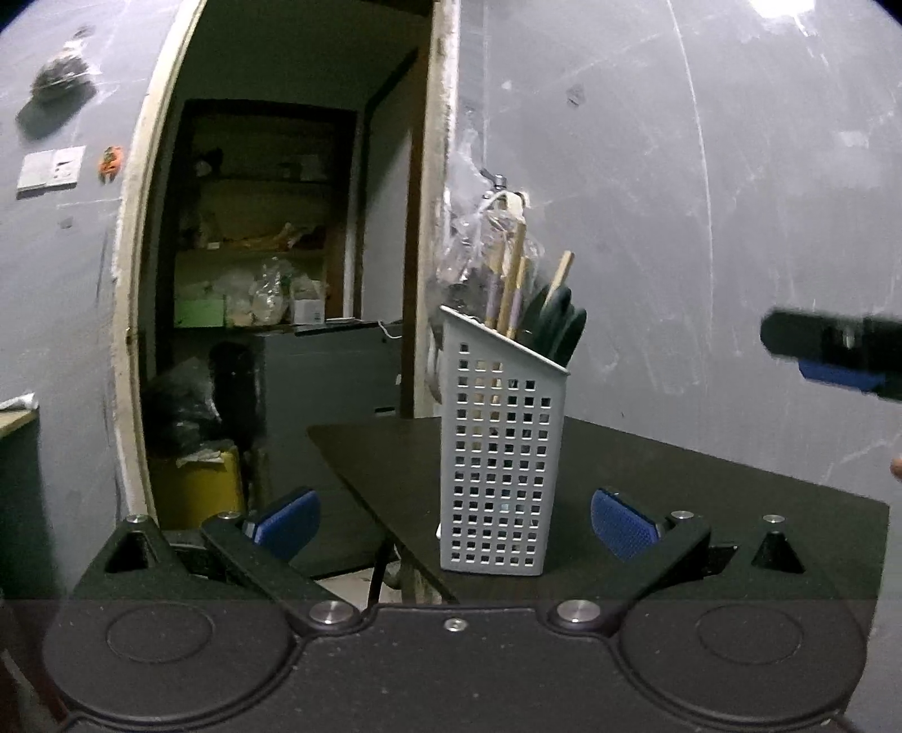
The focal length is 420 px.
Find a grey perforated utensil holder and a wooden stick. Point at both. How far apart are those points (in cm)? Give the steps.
Grey perforated utensil holder: at (502, 393), depth ≈ 24.9 cm
Wooden stick: at (514, 258), depth ≈ 30.2 cm
Gap across the image ≈ 10.2 cm
Depth gap = 30.2 - 24.9 = 5.3 cm
Total distance = sqrt(gap across the image^2 + depth gap^2) = sqrt(10.2^2 + 5.3^2) = 11.5 cm
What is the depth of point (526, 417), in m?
0.25
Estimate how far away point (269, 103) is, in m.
1.68
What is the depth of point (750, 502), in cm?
37.3
